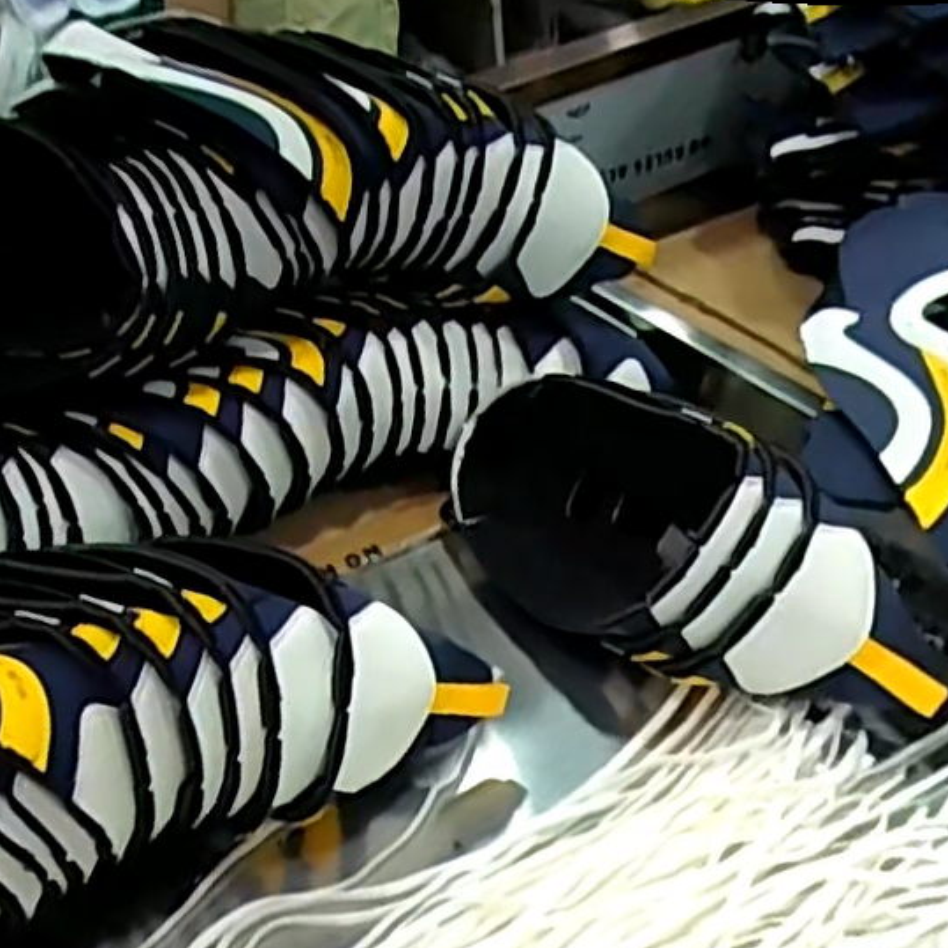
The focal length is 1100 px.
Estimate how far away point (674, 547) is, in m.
0.556
